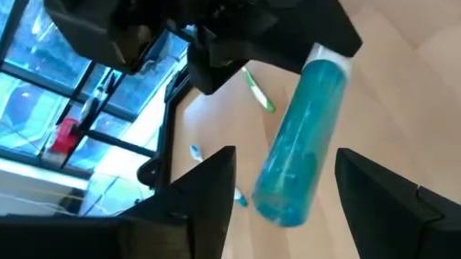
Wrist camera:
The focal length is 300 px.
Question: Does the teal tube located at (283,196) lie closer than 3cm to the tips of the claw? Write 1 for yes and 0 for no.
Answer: 1

